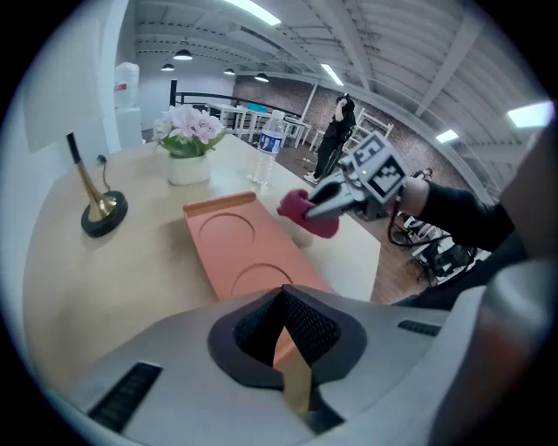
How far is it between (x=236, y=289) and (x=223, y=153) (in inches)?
22.26

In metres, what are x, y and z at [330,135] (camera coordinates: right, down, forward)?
(0.873, -1.498, 2.006)

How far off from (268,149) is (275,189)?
0.139 meters

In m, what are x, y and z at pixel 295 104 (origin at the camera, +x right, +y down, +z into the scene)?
(0.573, -4.505, 4.145)

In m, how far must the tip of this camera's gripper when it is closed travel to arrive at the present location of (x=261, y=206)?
0.167

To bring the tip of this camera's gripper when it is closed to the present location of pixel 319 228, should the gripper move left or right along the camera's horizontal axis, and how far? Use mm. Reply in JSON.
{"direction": "right", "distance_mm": 74}

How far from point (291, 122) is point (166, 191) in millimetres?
3821

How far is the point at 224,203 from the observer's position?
0.221m

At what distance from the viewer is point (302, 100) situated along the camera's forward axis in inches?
155.79

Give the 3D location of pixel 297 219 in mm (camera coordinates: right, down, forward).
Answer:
(35, -1, 267)

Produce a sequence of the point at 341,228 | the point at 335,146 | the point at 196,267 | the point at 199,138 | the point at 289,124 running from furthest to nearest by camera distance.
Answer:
the point at 289,124 → the point at 335,146 → the point at 341,228 → the point at 199,138 → the point at 196,267

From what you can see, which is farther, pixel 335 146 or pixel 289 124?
pixel 289 124

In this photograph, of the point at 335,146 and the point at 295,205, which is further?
the point at 335,146

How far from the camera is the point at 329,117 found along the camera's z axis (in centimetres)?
386.5

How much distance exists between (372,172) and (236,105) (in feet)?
11.511

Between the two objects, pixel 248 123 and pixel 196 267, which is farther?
pixel 248 123

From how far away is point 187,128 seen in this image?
21.7 centimetres

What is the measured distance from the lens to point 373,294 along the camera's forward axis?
127.8cm

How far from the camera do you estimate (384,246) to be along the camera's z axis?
2.009 m

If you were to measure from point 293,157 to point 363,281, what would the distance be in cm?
351.0

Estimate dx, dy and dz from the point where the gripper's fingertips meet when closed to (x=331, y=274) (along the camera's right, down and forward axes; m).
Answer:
(0.111, 0.074, 0.171)

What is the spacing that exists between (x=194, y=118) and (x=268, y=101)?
6.355 metres

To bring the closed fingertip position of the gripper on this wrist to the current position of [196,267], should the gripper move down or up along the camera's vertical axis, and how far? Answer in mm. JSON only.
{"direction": "down", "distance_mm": 30}

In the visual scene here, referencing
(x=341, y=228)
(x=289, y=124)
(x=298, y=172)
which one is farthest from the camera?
(x=289, y=124)

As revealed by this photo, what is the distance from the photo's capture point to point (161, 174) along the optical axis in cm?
31.3

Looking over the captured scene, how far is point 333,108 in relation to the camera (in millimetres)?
3641

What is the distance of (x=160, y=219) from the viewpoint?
0.750 ft
